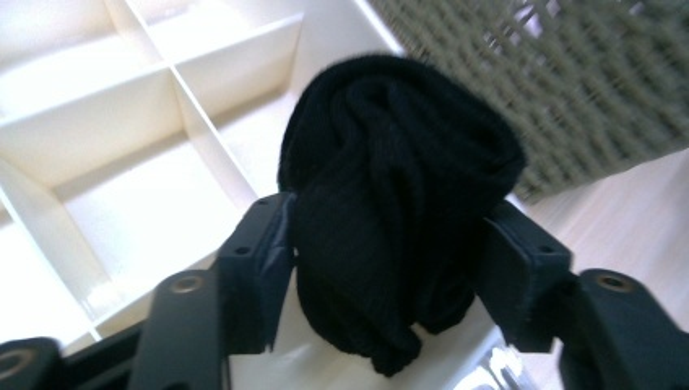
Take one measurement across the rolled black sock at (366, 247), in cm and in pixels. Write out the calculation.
Physical size: about 7.7 cm
Edge pixels: (330, 344), (434, 71)
Size in pixels = sqrt((434 - 330)^2 + (344 - 71)^2) = 292 px
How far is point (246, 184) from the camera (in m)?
0.12
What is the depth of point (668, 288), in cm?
23.5
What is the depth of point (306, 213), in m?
0.08
